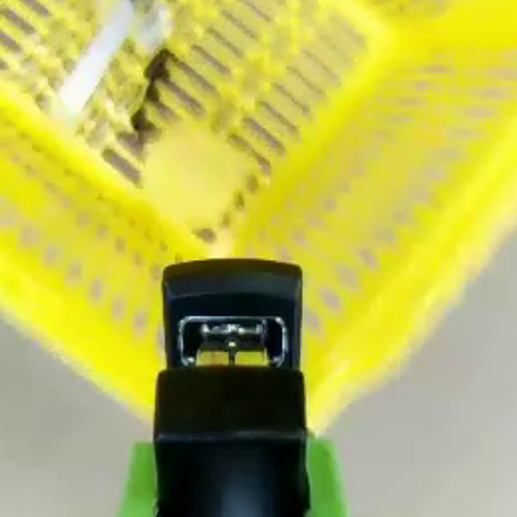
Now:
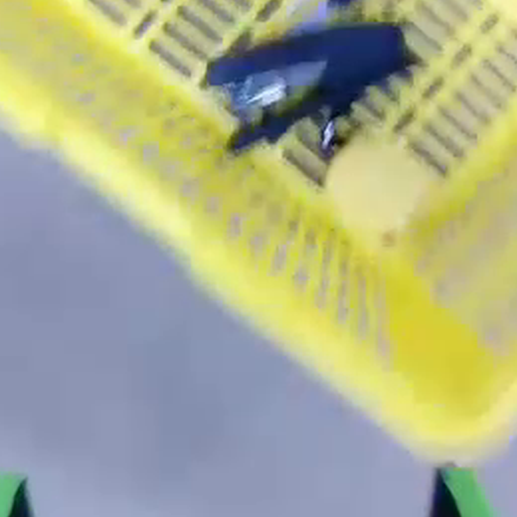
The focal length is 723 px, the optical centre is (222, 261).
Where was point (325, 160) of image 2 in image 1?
[140, 156]
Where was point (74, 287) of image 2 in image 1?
out of view
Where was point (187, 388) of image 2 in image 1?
[20, 385]
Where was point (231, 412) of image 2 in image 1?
[64, 407]
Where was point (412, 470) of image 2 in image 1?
hidden
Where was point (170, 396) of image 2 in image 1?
[3, 394]
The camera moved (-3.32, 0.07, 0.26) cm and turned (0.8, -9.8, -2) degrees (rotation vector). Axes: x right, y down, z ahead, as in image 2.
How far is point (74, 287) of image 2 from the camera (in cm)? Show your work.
Match in image 1: out of view, so can't triangulate
Estimated depth ~ 46.7 cm
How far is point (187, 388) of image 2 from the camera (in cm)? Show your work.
Match in image 1: (20, 385)
Lens distortion: too large to triangulate
Estimated depth ~ 47.1 cm
